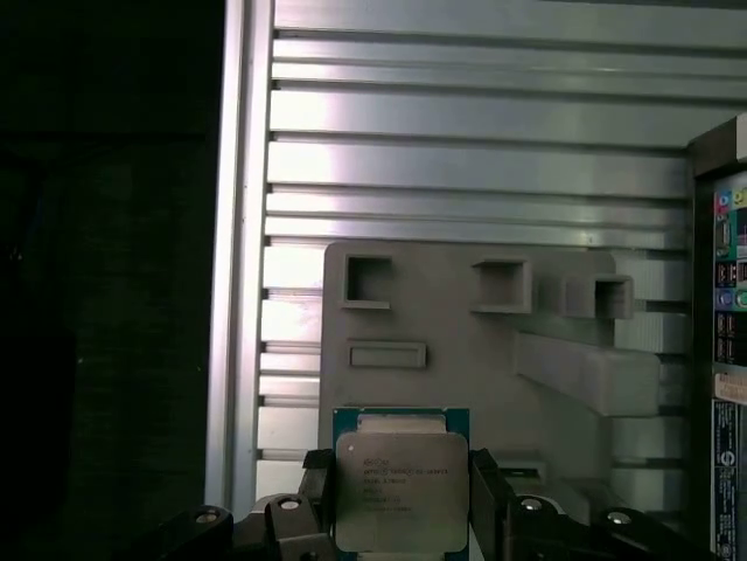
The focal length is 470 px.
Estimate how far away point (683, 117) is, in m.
0.356
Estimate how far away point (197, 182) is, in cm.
118.1
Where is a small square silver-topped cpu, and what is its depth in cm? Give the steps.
Location: (403, 482)
Edges: (337, 492), (468, 492)
Size in the image = 468 − 337 = 131 px
True size ≈ 4.1 cm
Depth = focal length × true size / size in the image = 470 × 4.1 / 131 = 14.7 cm
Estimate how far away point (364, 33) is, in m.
0.355
